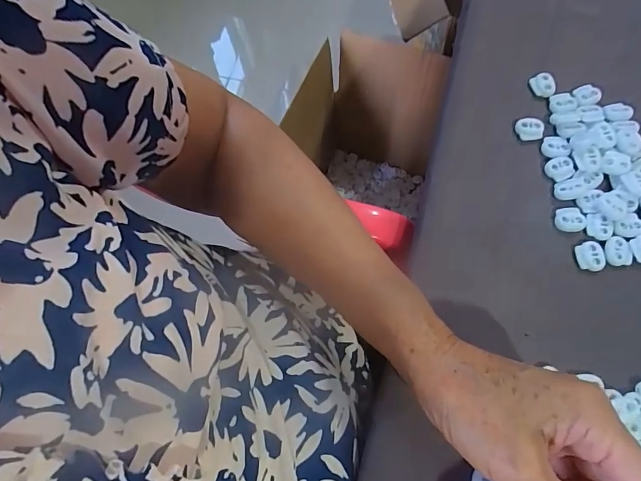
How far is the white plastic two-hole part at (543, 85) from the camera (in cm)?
34.5
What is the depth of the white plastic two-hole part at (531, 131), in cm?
33.4
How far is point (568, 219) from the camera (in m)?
0.305
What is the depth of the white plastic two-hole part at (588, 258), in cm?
29.6
